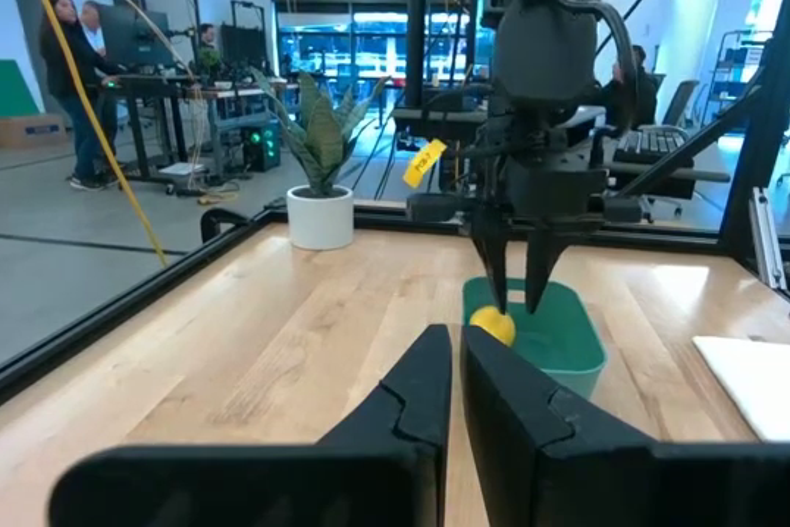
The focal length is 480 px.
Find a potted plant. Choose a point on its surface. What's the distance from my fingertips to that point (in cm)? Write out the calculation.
Where the fingertips would meet: at (459, 350), depth ~ 11.0 cm
Potted plant: at (320, 138), depth ~ 62.7 cm
Ahead = object depth - fingertip depth = 62.7 - 11.0 = 51.7 cm
Right of the fingertips ~ -13.5 cm
Down from the fingertips ~ -18.9 cm
Straight-line distance = sqrt(ahead**2 + right**2 + down**2) = sqrt(51.7**2 + (-13.5)**2 + (-18.9)**2) = 56.7 cm
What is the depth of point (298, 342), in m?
0.45
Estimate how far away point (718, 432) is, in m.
0.34
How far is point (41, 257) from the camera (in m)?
2.70
